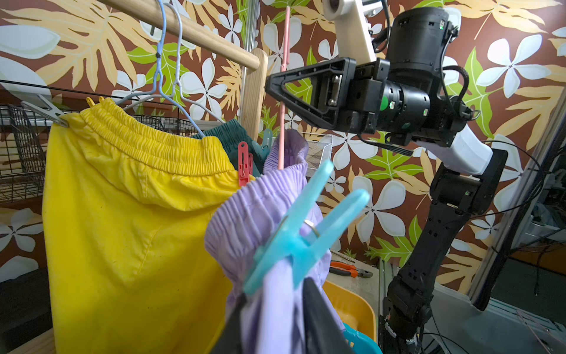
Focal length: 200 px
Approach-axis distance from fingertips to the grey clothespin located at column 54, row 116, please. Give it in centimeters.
25 centimetres
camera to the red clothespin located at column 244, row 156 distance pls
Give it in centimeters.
24 centimetres
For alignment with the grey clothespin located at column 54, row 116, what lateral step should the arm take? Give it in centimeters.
35 centimetres to the left
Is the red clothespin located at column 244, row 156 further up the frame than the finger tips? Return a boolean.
True
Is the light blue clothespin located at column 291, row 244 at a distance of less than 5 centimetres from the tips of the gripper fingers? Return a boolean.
True
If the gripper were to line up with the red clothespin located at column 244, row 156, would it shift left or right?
Left
